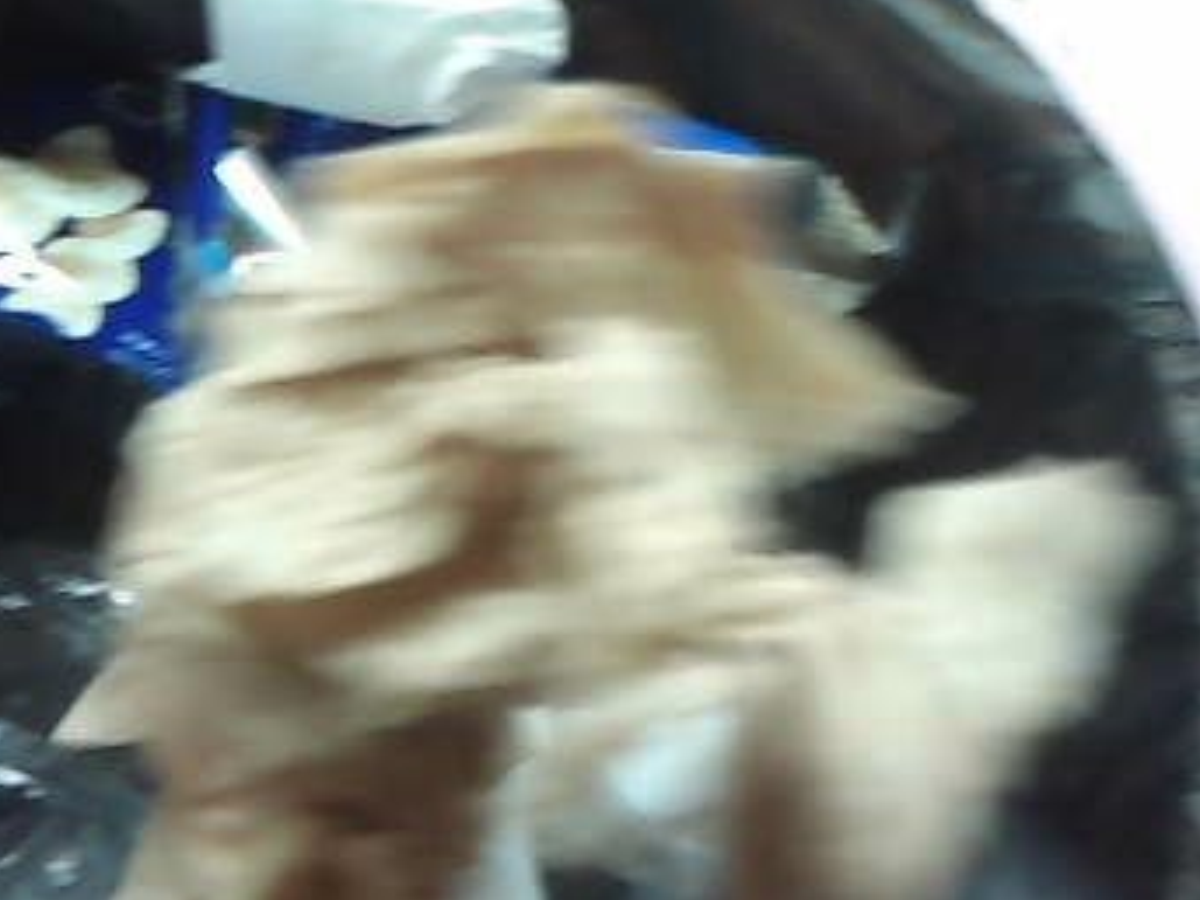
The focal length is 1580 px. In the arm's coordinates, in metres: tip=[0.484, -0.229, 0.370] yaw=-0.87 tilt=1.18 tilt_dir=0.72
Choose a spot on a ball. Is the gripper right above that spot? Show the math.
Ball: at (530, 495)
Spot straight below the gripper: below the image
Offset right in the image ≈ 0.015 m
Offset up in the image ≈ 0.037 m
Image right, in the arm's axes = (cos(yaw), sin(yaw)) = (cos(-0.87), sin(-0.87)) = (0.645, -0.764)
Image up, in the arm's axes = (-sin(yaw), cos(yaw)) = (0.764, 0.645)
Move = offset right × image right + offset up × image up = 0.015 × (0.645, -0.764) + 0.037 × (0.764, 0.645) = (0.038, 0.012) m
Goal = tip + move = (0.484, -0.229) + (0.038, 0.012) = (0.522, -0.217) m
Length of the move = √(0.038² + 0.012²) = 0.040 m
Lined up (within 0.02 m)? 0.040 ≥ 0.02, so no
